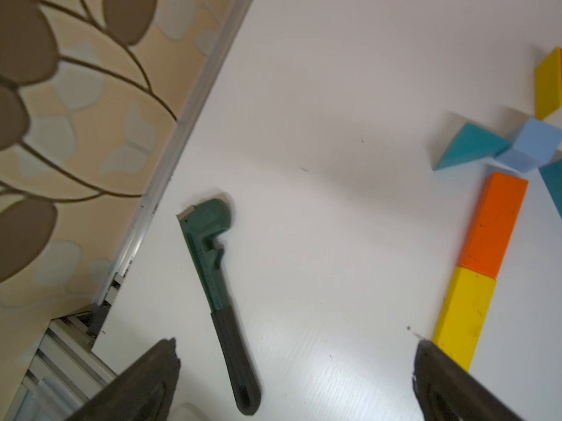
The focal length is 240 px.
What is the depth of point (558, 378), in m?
0.208
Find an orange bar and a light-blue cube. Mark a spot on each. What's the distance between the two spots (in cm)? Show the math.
Orange bar: pixel (504, 190), depth: about 22.2 cm
Light-blue cube: pixel (535, 139), depth: about 20.8 cm
Difference across the image: about 4.3 cm
Depth difference = 22.2 - 20.8 = 1.4 cm
Straight-line distance = sqrt(difference across the image^2 + depth difference^2) = sqrt(4.3^2 + 1.4^2) = 4.5 cm
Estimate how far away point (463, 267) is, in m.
0.222
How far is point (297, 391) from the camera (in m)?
0.255
